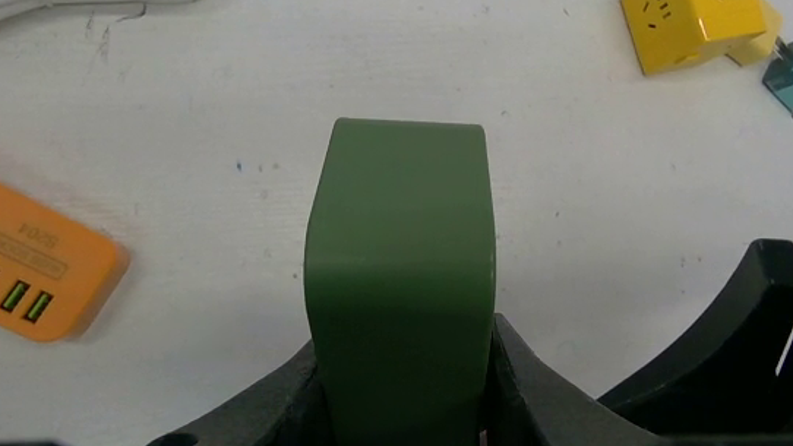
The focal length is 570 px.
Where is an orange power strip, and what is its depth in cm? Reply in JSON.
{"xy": [51, 271], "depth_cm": 23.2}
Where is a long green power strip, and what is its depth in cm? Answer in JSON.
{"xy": [398, 268], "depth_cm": 8.2}
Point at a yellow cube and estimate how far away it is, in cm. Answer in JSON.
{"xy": [695, 9], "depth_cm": 34.4}
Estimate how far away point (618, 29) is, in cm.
39.4
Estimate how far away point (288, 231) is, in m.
0.298
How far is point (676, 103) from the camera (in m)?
0.404
